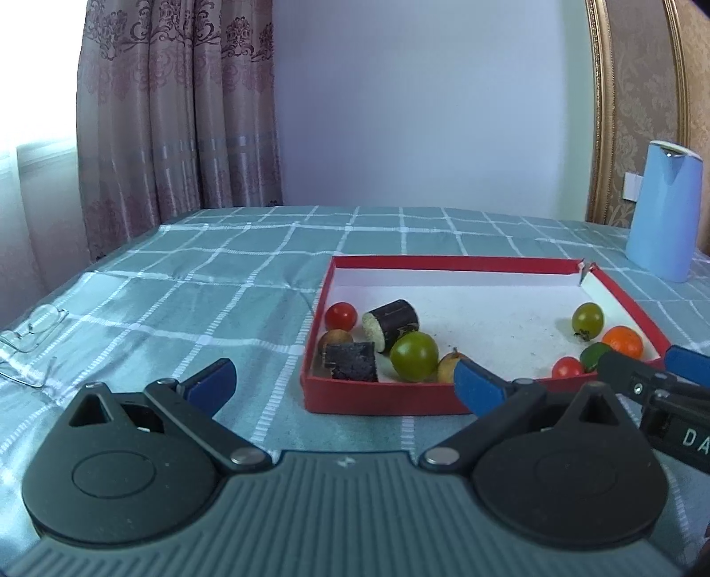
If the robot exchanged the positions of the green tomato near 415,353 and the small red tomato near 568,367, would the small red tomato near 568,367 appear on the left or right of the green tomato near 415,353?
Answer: left
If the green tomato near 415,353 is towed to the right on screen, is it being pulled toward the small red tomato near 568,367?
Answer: yes
